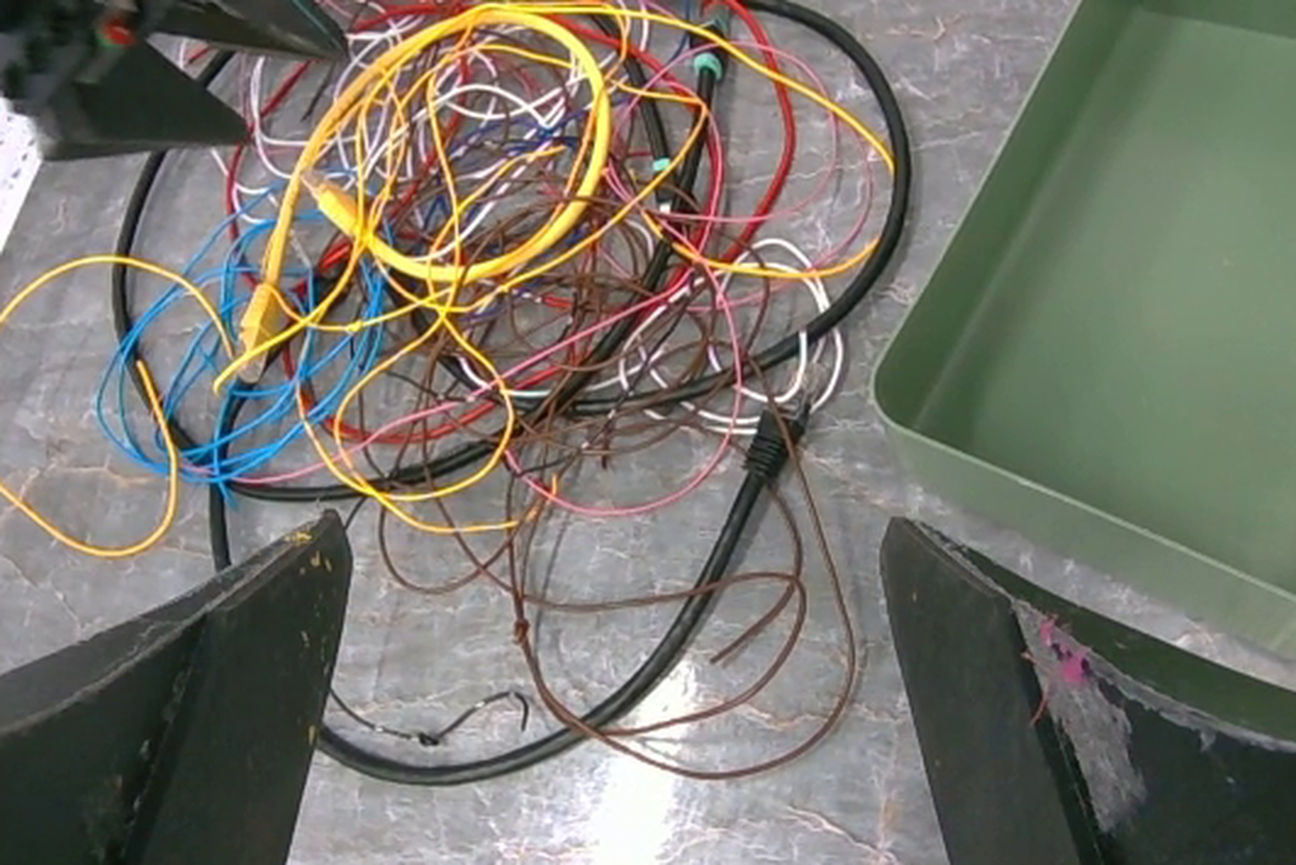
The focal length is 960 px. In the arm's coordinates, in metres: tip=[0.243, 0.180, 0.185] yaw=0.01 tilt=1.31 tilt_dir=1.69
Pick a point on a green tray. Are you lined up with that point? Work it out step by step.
Green tray: at (1148, 366)
Spot straight below the gripper: (818, 689)
Error right in the picture ≈ 0.111 m
Error up in the picture ≈ 0.089 m
Picture right, in the arm's axes = (cos(yaw), sin(yaw)) = (cos(0.01), sin(0.01)) = (1.000, 0.010)
Picture up, in the arm's axes = (-sin(yaw), cos(yaw)) = (-0.010, 1.000)
Move = error right × picture right + error up × picture up = 0.111 × (1.000, 0.010) + 0.089 × (-0.010, 1.000) = (0.110, 0.090) m
New position = tip + move = (0.243, 0.180) + (0.110, 0.090) = (0.353, 0.270) m
Distance to move = √(0.110² + 0.090²) = 0.142 m
Lined up (within 0.02 m)? 0.142 ≥ 0.02, so no
